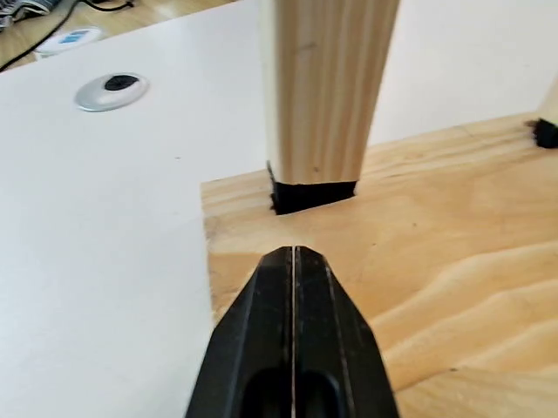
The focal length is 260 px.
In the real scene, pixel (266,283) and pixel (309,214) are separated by 6.4 cm, point to point.
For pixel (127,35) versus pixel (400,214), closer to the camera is pixel (400,214).
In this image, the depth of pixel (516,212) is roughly 13.0 cm.
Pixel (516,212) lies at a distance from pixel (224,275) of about 14.4 cm.
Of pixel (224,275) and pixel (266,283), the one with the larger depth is pixel (224,275).
